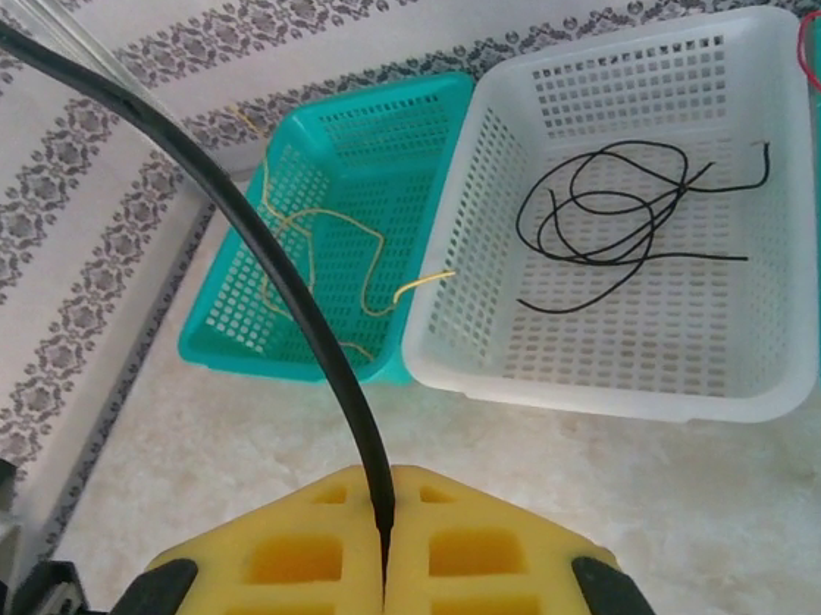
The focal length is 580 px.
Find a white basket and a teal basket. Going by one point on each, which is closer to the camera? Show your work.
White basket: at (701, 339), depth ≈ 44.2 cm
Teal basket: at (364, 156), depth ≈ 73.2 cm
Depths: 44.2 < 73.2
Closer: white basket
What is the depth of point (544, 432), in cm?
47.2
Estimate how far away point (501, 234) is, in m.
0.558
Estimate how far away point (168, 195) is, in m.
0.906
